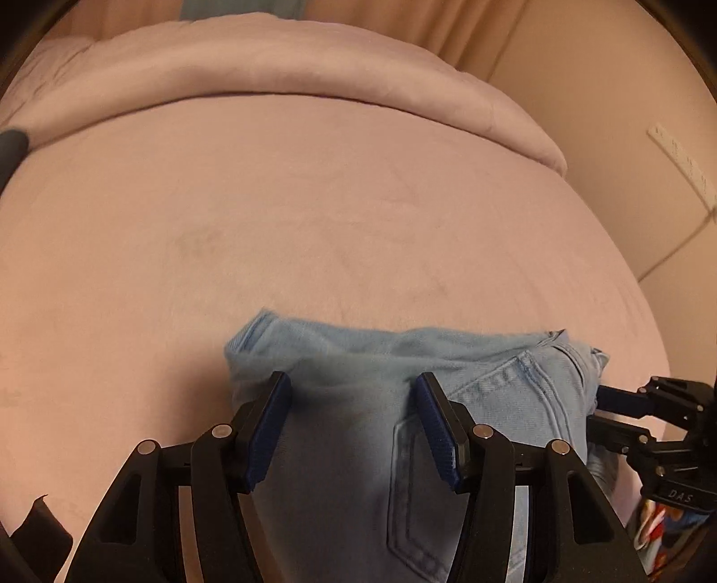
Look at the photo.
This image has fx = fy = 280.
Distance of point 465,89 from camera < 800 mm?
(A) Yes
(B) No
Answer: A
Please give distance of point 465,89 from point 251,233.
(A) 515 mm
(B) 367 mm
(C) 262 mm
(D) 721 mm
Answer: A
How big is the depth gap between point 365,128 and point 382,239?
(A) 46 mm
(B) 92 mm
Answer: B
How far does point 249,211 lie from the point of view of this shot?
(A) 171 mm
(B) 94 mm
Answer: A
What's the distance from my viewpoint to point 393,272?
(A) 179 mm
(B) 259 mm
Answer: A
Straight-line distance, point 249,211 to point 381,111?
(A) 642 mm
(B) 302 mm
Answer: B
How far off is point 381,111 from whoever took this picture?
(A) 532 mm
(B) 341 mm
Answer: B
